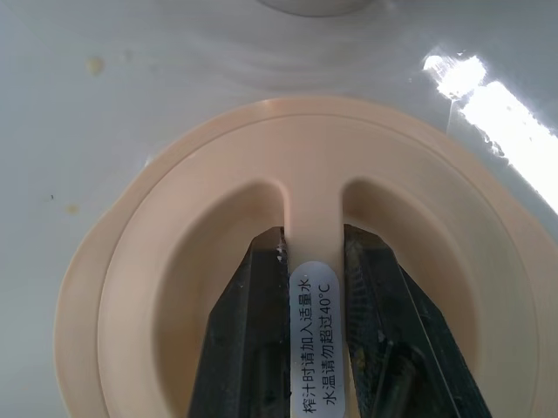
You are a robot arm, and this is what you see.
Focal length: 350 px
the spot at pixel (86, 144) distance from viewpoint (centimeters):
12
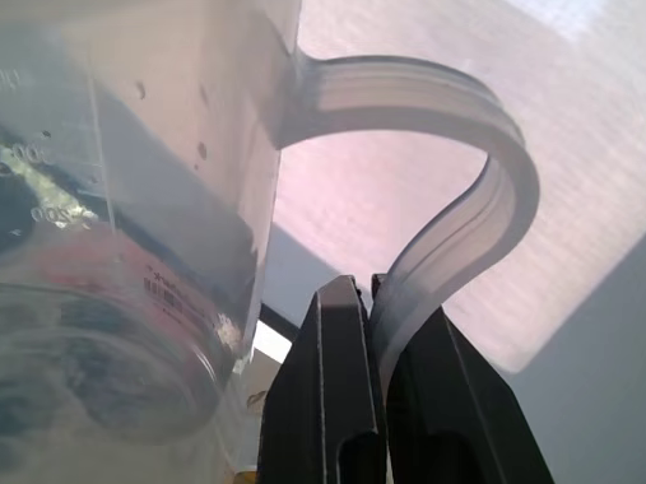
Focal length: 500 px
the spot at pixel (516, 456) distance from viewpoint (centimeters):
6
